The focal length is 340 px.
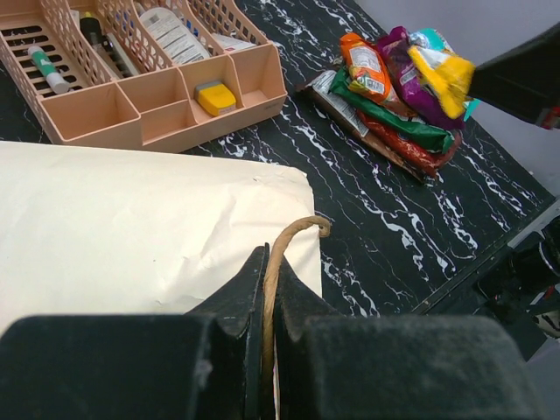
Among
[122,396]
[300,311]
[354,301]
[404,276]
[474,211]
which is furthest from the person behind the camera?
[474,211]

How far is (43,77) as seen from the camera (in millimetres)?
468

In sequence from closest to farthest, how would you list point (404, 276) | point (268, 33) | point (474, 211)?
1. point (404, 276)
2. point (474, 211)
3. point (268, 33)

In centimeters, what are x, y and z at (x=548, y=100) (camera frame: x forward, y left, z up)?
(27.0, -21.9, 9.0)

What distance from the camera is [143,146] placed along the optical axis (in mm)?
418

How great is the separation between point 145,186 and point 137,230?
0.04 meters

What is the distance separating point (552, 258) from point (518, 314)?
92 millimetres

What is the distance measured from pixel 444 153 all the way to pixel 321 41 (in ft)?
1.17

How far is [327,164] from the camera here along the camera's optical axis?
21.21 inches

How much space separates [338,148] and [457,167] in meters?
0.24

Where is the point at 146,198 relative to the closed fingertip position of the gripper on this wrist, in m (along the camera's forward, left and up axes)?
(0.094, 0.088, 0.029)

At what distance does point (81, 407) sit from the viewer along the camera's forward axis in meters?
0.03

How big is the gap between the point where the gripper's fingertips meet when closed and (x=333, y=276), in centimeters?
31.1

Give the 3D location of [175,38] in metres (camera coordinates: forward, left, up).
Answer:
(0.511, 0.148, 0.261)

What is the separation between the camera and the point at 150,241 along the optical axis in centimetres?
22.7

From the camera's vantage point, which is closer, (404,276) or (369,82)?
(404,276)

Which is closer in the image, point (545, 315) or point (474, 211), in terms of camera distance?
point (545, 315)

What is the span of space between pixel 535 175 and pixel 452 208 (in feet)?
0.99

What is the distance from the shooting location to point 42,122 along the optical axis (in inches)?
16.16

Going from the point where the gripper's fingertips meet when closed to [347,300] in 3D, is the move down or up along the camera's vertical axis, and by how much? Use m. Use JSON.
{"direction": "down", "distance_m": 0.092}

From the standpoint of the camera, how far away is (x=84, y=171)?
247 mm

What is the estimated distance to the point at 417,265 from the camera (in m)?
0.49

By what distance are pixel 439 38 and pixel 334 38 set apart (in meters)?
0.25

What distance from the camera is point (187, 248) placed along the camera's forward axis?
22.9 centimetres

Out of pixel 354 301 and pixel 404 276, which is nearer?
pixel 354 301

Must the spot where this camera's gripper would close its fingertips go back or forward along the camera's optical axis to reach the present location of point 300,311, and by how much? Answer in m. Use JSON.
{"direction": "back", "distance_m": 0.071}

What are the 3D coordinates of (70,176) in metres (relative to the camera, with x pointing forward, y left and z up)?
(0.242, 0.145, 0.026)
